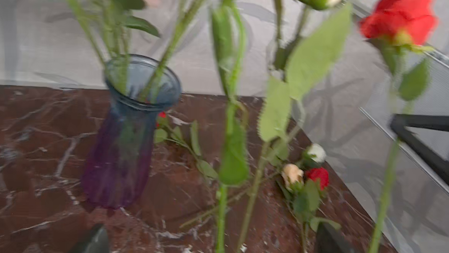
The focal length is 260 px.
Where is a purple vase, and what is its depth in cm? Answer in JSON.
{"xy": [119, 156], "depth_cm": 35.6}
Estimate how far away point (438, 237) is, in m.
0.590
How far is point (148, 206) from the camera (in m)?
0.447
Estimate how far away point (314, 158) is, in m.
0.689
